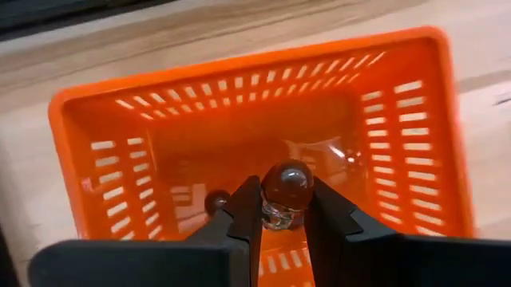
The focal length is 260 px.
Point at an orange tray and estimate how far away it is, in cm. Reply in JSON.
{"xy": [165, 134], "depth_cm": 14.2}
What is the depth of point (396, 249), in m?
0.040
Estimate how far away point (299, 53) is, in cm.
9.6
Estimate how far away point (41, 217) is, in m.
0.143
